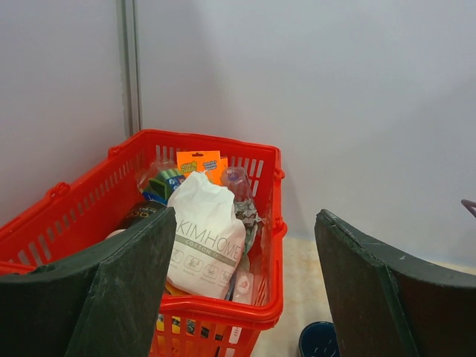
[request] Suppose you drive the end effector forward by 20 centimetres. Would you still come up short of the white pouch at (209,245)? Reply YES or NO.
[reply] NO.
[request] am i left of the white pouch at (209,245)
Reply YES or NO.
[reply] NO.
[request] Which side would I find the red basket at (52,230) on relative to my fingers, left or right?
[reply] The answer is left.
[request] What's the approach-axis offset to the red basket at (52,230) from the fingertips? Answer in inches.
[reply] About 4.3 inches.
